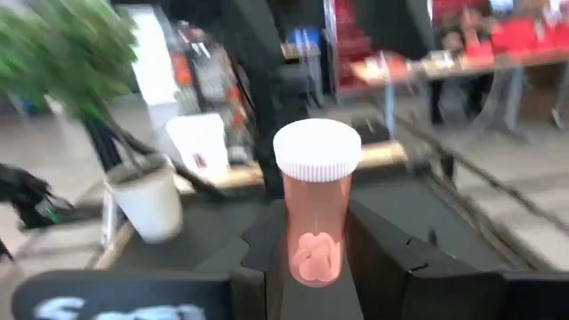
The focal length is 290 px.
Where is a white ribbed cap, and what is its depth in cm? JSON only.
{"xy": [316, 143], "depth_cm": 8.5}
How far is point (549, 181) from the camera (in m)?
1.991
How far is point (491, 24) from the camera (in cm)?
255.8
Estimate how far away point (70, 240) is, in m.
2.150
